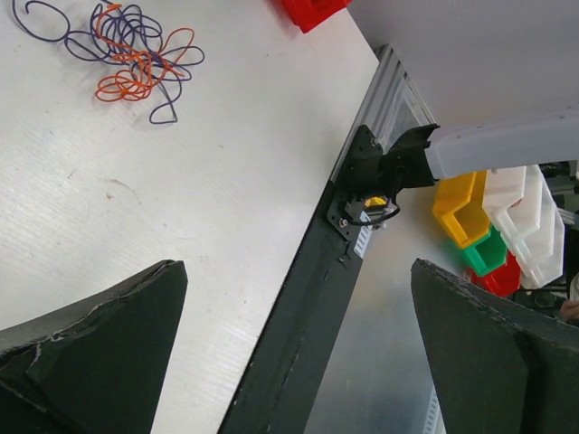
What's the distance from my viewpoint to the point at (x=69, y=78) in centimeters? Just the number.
35
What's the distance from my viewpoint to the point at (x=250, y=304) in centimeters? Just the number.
47
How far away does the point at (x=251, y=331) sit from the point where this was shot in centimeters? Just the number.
46
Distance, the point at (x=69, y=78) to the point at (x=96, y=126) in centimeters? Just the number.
5
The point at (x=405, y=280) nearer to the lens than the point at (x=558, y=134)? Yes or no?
No.
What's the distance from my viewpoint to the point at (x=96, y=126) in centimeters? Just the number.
36
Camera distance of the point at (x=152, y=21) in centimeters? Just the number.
41
